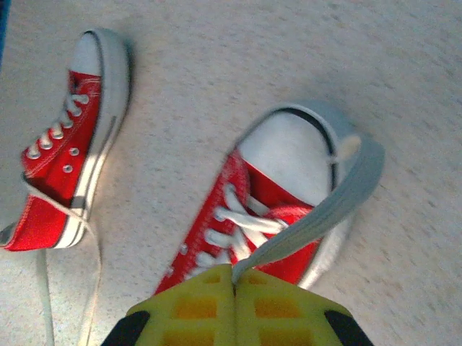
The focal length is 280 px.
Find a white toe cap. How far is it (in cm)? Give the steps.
Pixel: (87, 58)
Endpoints: (85, 73), (92, 34)
Apparent size = √((92 - 85)² + (73 - 34)²) = 40 px
Actual size ≈ 3.9 cm
Depth = focal length × actual size / apparent size = 280 × 3.9 / 40 = 27.3 cm
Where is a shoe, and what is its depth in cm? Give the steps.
Pixel: (63, 162)
Endpoints: (33, 249), (108, 30)
Apparent size = √((108 - 33)² + (249 - 30)²) = 231 px
Actual size ≈ 24.5 cm
Depth = focal length × actual size / apparent size = 280 × 24.5 / 231 = 29.7 cm
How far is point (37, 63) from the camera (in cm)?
43.9
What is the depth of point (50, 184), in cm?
28.9
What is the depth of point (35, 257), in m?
0.389
